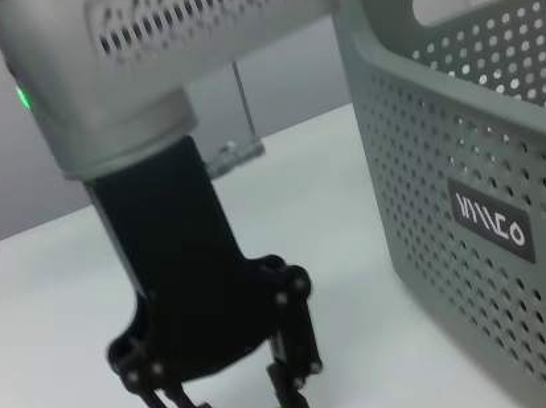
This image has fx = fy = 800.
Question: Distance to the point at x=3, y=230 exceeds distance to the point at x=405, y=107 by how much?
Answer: 47.2 centimeters

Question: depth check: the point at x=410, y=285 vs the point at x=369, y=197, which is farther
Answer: The point at x=369, y=197

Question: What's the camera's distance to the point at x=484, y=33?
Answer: 48.0 centimeters

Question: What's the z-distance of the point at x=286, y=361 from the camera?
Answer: 33.5 centimeters

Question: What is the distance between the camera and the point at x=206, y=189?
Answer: 28.7 centimeters

